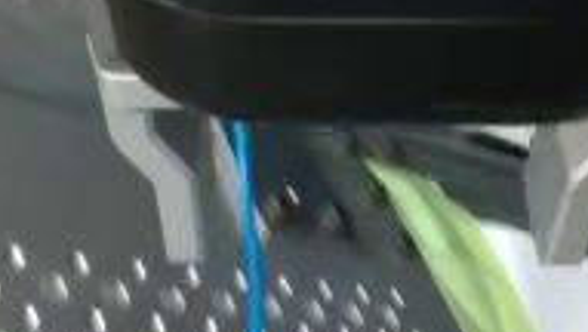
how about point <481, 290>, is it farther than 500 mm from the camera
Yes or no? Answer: no
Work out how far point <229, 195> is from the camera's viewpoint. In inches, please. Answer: About 13.4 in.
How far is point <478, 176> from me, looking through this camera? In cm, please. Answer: I'd estimate 51.1 cm.
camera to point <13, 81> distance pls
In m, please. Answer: 0.312 m or so.
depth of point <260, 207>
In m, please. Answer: About 0.343 m from the camera.
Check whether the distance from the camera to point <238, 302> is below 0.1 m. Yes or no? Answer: no
